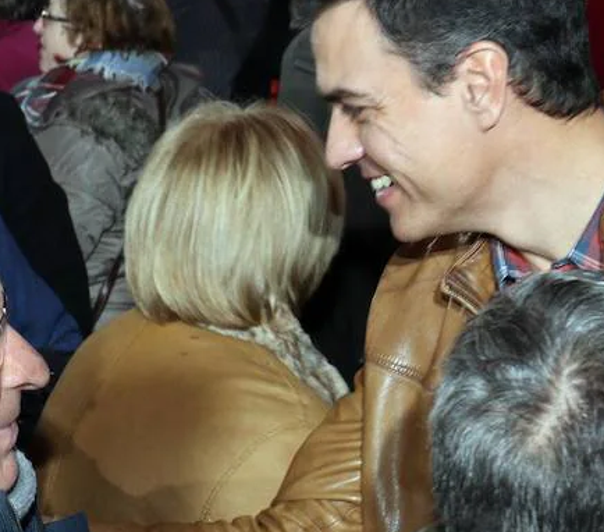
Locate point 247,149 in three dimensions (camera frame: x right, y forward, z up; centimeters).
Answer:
(-10, 311, 22)

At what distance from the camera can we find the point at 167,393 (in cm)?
290

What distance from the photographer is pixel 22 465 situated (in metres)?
2.18

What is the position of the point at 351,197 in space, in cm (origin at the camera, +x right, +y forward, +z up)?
(13, 452, 19)

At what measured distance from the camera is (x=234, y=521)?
2.67 meters

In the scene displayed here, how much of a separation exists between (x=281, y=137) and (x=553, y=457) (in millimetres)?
1716

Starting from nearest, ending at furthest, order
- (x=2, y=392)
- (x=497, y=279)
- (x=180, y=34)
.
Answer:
(x=2, y=392) < (x=497, y=279) < (x=180, y=34)

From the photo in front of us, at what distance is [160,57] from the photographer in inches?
190

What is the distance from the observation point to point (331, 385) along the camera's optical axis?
3205 millimetres

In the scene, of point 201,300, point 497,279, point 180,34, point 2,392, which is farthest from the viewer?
point 180,34

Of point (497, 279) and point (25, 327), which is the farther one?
point (25, 327)

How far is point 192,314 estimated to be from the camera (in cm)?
303

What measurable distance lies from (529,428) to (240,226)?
156 cm

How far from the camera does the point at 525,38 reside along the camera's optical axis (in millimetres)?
2345

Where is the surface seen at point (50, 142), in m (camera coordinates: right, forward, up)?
(-0.70, 4.58, 0.34)

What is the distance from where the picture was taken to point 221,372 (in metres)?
2.94

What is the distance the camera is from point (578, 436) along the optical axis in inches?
60.0

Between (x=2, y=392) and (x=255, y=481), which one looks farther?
(x=255, y=481)

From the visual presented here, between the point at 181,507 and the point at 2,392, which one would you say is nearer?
the point at 2,392

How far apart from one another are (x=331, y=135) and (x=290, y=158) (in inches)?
27.3

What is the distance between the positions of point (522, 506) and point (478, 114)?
937 mm

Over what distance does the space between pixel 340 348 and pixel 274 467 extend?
1.55m

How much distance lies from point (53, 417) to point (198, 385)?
0.29 meters
